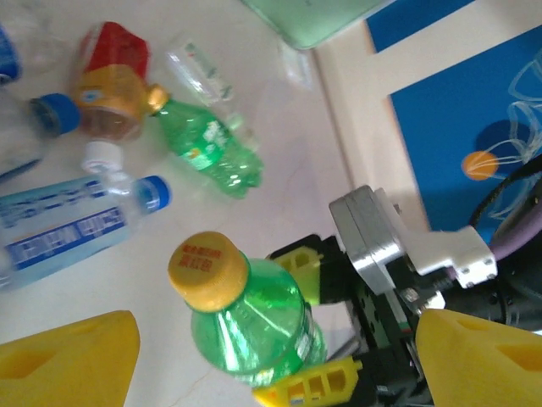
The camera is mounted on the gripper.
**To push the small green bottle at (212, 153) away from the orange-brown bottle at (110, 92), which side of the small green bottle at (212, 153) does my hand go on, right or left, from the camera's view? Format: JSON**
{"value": "left"}

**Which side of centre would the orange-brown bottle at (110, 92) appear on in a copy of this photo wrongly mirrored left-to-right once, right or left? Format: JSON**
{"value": "right"}

